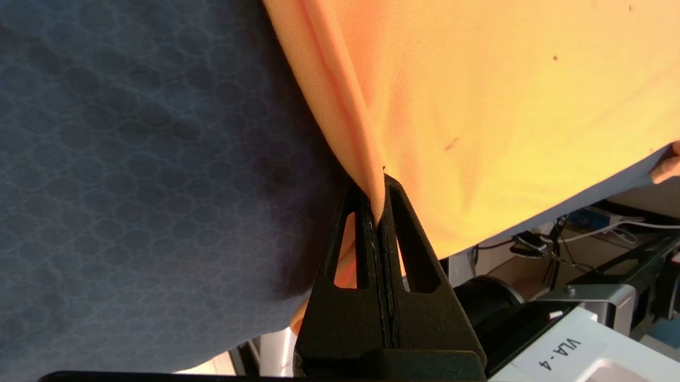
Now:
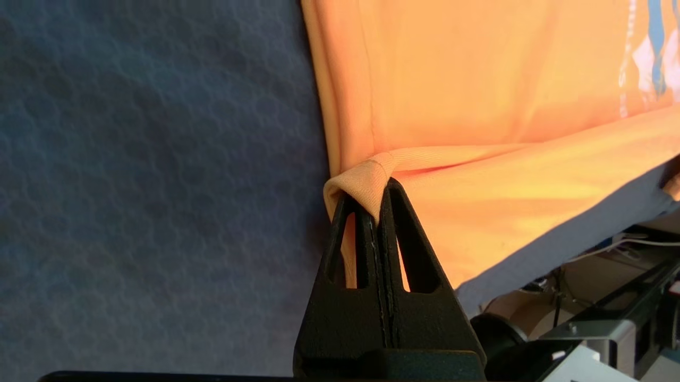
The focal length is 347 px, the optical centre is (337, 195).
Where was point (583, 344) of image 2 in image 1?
[581, 305]
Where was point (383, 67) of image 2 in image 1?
out of view
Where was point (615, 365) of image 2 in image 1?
[612, 326]
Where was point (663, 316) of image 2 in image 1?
[662, 285]
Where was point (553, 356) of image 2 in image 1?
[550, 316]
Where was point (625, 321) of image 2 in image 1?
[625, 286]
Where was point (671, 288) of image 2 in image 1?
[673, 258]
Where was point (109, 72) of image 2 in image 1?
out of view
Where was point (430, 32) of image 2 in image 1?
out of view
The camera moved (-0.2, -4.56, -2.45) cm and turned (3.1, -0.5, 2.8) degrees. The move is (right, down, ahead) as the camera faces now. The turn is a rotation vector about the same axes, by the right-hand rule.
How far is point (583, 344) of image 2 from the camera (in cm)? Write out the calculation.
In image 1: (581, 305)
Lens distortion: small
Without the rotation = (581, 305) rotated by (-3.1, 0.5, -2.8) degrees = (596, 314)
Parallax in y = 314 - 344 = -30 px
Pixels from centre = 314 - 195 = 119 px
Depth = (focal length * move down - pixels from centre * move ahead) / parallax = (347 * (-4.56) - 119 * (-2.45)) / (-30) = (-1582.32 - (-291.55)) / (-30) = -1290.77 / (-30) = 43.0 cm
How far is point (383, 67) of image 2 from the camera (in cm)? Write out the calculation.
In image 1: out of view, so can't triangulate
Estimated depth ~ 13.7 cm
